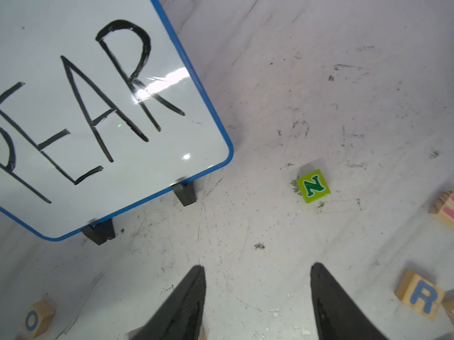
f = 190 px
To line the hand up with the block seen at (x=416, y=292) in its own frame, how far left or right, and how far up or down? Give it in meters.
right by 0.158, down by 0.099

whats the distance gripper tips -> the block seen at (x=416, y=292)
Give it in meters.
0.194

